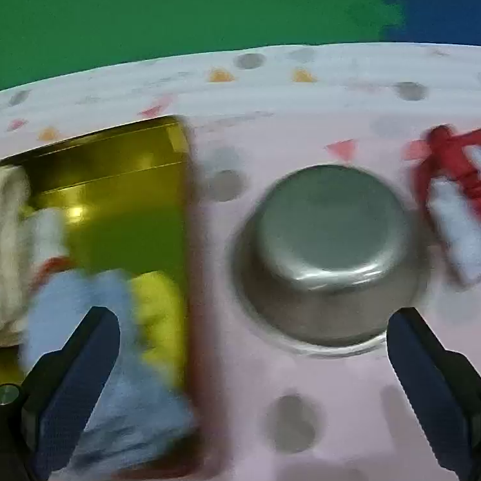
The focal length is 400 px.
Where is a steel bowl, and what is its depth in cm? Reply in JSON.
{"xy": [328, 255], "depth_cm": 19.9}
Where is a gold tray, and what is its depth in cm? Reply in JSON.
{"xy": [120, 184], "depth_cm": 31.0}
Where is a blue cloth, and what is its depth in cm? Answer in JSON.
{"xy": [138, 417], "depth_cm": 13.4}
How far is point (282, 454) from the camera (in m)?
0.170
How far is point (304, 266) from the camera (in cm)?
19.7
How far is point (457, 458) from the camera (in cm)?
6.2
